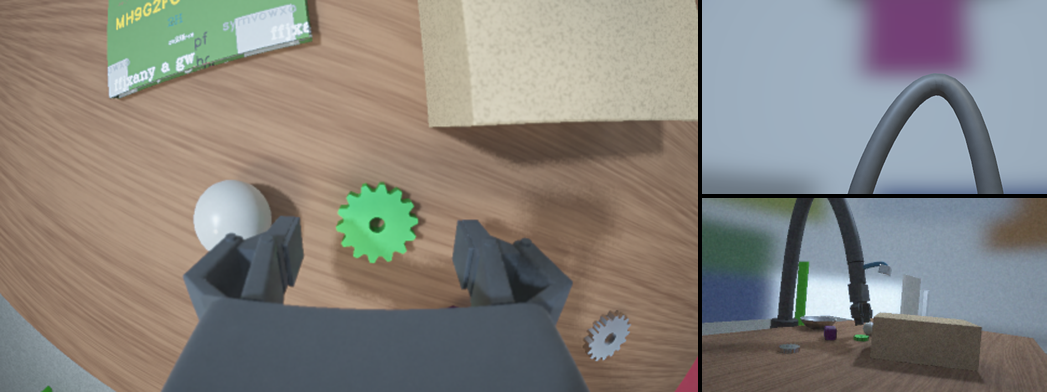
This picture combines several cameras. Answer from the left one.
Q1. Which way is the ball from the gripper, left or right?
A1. My answer: left.

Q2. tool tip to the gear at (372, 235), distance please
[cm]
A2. approx 3.7 cm

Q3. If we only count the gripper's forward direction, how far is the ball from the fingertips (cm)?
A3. 0.7 cm more.

